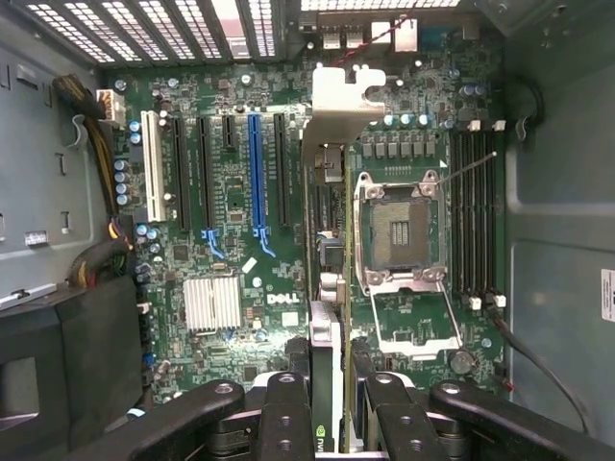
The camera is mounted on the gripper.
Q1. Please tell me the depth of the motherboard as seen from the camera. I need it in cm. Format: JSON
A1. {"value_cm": 30.4}

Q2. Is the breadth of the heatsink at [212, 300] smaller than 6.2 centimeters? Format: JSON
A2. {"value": true}

